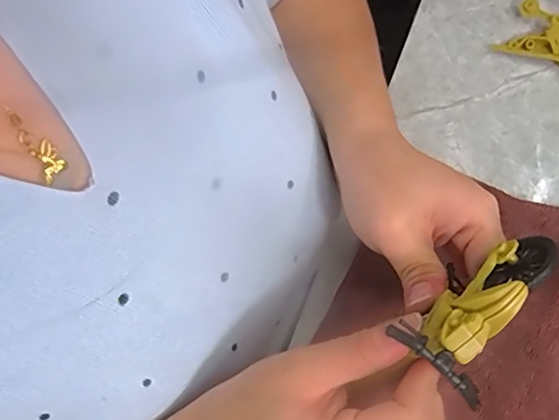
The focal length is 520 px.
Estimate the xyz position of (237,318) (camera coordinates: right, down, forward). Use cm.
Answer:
(-2.1, 5.7, 27.7)

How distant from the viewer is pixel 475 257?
0.758 feet

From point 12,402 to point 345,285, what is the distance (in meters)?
0.203

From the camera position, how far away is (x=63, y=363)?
0.744 feet

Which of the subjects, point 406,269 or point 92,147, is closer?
point 92,147

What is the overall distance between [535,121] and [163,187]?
10.77 inches

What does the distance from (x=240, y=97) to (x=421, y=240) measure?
0.108 meters

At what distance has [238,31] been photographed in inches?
10.30

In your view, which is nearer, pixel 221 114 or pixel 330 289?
pixel 221 114

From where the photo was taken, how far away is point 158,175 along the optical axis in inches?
9.41

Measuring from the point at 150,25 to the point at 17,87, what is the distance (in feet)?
0.186

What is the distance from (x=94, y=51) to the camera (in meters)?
0.218

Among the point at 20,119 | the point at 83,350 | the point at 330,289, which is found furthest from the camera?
the point at 330,289

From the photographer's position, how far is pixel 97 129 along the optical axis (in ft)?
0.723

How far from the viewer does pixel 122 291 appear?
236 millimetres

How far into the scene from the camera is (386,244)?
9.63 inches

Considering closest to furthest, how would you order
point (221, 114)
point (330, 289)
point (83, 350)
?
point (83, 350), point (221, 114), point (330, 289)

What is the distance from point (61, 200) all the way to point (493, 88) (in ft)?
1.015

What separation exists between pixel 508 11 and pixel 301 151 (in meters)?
0.240

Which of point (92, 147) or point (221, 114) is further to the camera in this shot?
point (221, 114)

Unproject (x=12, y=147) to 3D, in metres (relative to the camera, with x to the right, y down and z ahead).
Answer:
(-0.088, -0.019, 0.204)

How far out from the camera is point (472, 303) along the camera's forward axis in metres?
0.195

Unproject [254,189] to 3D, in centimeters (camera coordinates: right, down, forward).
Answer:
(-1.0, -0.9, 27.0)
